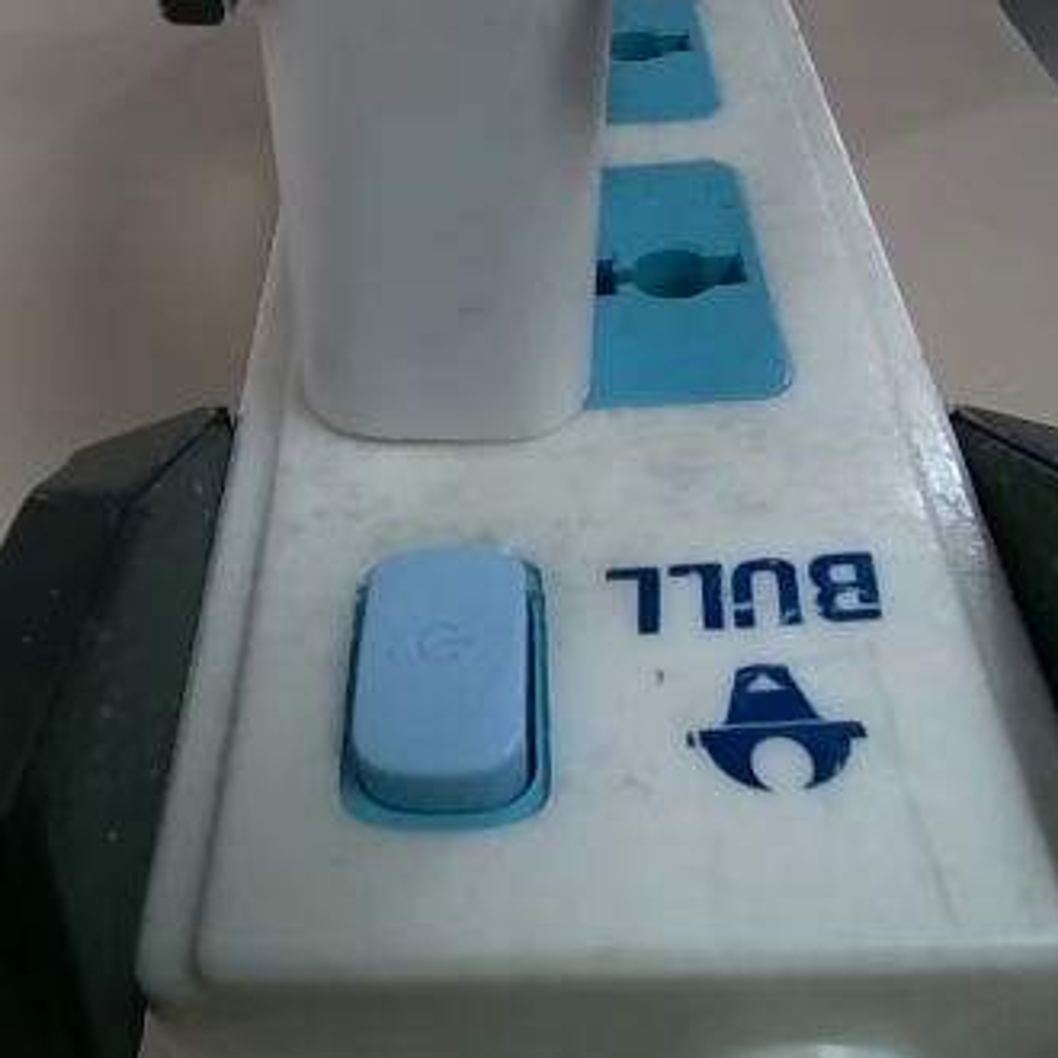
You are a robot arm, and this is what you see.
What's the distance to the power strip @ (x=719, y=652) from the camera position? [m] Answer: 0.076 m.
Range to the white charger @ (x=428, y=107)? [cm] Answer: 7.3 cm.
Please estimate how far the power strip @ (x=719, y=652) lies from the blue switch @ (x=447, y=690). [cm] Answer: 1.7 cm.
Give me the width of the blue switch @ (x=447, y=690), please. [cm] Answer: 1.1 cm.
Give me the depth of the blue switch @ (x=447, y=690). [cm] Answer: 7.6 cm.
